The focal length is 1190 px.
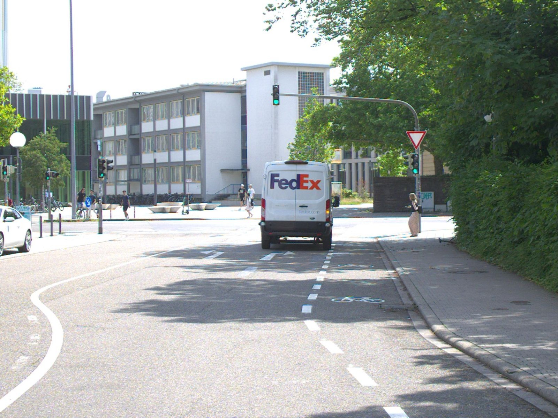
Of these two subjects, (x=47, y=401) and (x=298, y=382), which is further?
(x=298, y=382)

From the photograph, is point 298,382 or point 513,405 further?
point 298,382

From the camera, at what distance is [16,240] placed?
32761mm

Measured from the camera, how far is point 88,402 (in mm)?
8787

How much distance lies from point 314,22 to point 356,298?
19792mm

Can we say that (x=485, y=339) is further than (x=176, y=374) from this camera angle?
Yes

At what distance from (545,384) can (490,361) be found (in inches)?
54.8

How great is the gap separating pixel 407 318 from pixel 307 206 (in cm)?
1830

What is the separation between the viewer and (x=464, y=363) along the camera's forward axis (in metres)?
10.9

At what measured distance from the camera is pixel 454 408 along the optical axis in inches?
336

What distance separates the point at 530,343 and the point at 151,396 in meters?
4.47

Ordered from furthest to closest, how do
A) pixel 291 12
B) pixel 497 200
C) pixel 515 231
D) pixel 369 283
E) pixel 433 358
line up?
pixel 291 12, pixel 497 200, pixel 515 231, pixel 369 283, pixel 433 358

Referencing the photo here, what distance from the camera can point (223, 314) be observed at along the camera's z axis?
1540 cm

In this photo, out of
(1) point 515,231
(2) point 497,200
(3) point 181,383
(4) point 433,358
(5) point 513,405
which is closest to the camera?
(5) point 513,405

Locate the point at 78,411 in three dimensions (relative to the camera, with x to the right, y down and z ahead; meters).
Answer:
(-1.40, 1.41, 8.38)

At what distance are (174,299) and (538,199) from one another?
24.8 feet

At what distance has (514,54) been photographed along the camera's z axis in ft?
65.4

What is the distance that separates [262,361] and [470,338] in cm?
249

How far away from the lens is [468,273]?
75.0 feet

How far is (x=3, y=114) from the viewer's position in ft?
161

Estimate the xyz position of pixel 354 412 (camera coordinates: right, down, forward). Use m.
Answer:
(0.52, 1.42, 8.36)

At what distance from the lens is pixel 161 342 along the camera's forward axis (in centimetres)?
1241

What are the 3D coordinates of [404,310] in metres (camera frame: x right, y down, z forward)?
(1.70, 1.37, 16.28)
